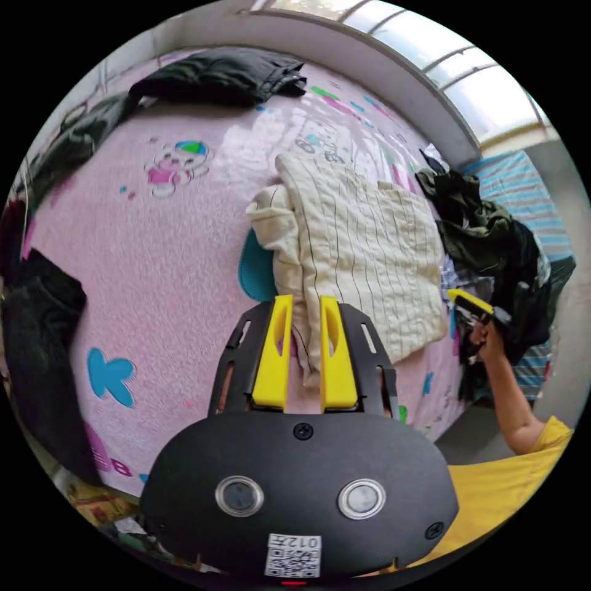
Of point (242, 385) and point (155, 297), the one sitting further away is point (155, 297).
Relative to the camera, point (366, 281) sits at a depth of 24.0 centimetres.
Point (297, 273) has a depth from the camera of 19.2 centimetres.
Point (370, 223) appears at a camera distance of 25.8 centimetres.
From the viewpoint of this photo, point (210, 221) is 19.4 centimetres away.
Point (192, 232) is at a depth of 18.4 centimetres.
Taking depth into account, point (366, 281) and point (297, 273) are 11.2 centimetres apart.
